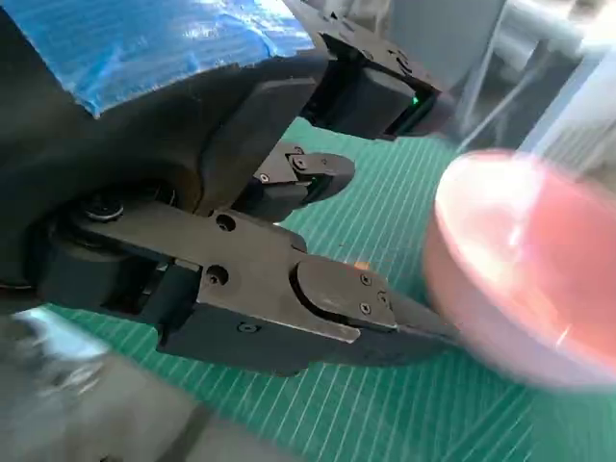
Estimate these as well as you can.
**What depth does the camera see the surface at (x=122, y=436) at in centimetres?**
21.2 cm

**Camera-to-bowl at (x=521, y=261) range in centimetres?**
34.3 cm

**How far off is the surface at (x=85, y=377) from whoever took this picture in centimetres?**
22.7 cm

